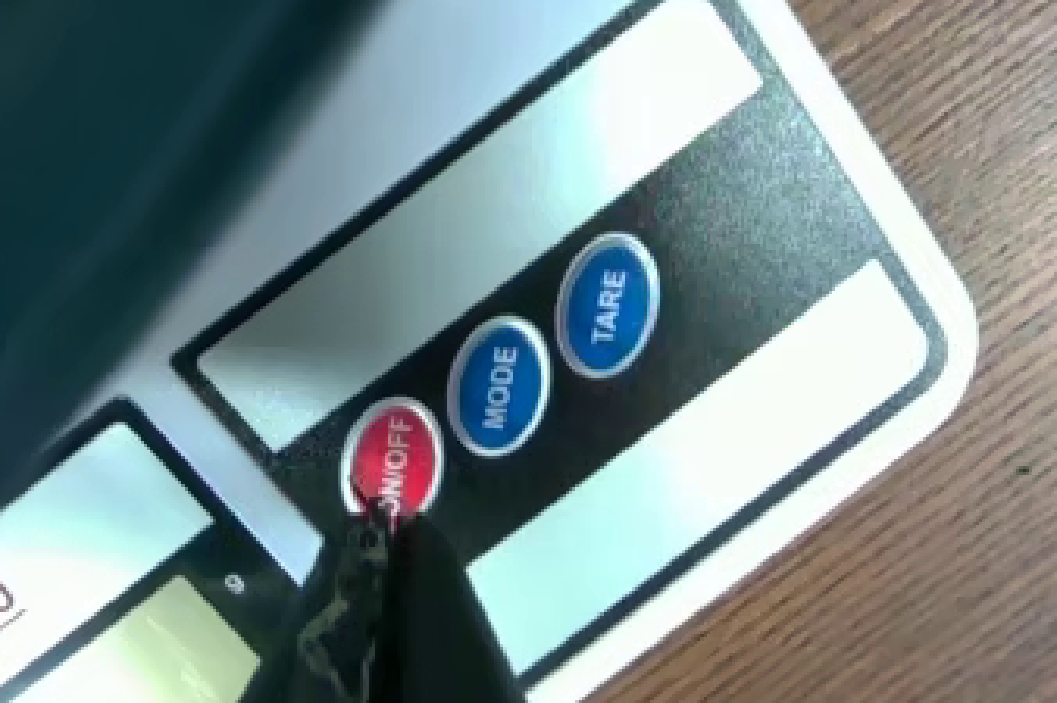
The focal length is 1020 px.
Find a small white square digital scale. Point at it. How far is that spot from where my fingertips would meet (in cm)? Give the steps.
Where the fingertips would meet: pixel (398, 569), depth ≈ 9.5 cm
Small white square digital scale: pixel (570, 317), depth ≈ 10.9 cm
Forward = object depth - fingertip depth = 10.9 - 9.5 = 1.4 cm
Right of the fingertips ≈ 1.8 cm
Down from the fingertips ≈ -2.2 cm
Distance = √(forward² + right² + down²) = √(1.4² + 1.8² + (-2.2)²) = 3.2 cm
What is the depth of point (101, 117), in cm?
10.8
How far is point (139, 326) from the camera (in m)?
0.106
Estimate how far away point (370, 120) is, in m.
0.104
